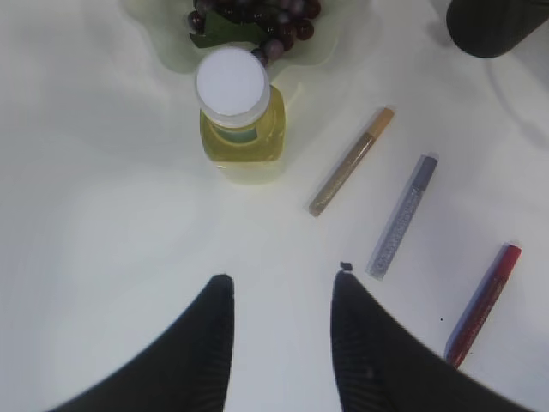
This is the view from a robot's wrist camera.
camera depth of point [475, 59]: 43.6 centimetres
point [173, 110] camera distance: 43.1 centimetres
Distance (point [222, 204], point [475, 59]): 29.8 centimetres
Distance (point [191, 55], point [501, 177]): 32.9 centimetres
point [222, 204] z-depth: 42.0 centimetres
distance between point [149, 214] and point [312, 42]: 23.3 centimetres
